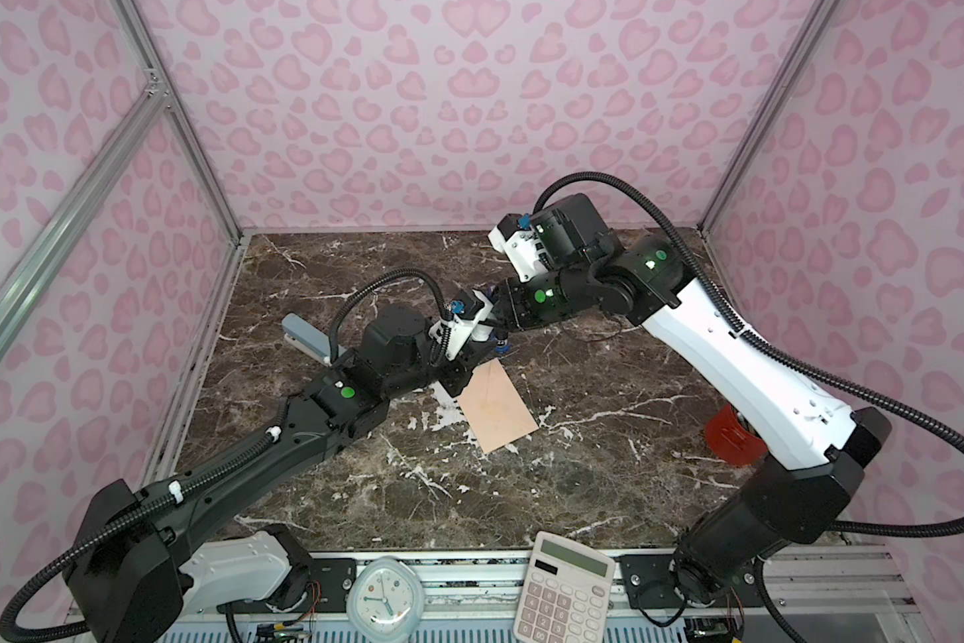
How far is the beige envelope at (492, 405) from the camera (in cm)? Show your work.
Edges: (467, 418), (518, 392)
Actual span ≈ 10.8 cm
Span in the image = √((518 − 467)² + (418 − 392)²) = 57 px
Focal length ≈ 500 px
Depth = focal length × actual span / span in the image = 500 × 10.8 / 57 = 94.7 cm
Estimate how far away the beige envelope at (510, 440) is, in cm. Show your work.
Edges: (483, 453), (538, 428)
Actual span ≈ 11.0 cm
Span in the image = √((538 − 483)² + (453 − 428)²) = 60 px
Depth = focal length × actual span / span in the image = 500 × 11.0 / 60 = 91.7 cm
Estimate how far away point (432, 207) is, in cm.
122.4
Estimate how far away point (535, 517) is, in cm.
81.1
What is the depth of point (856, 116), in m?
0.831
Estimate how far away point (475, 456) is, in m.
0.877
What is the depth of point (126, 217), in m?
0.882
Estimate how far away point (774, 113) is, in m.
0.994
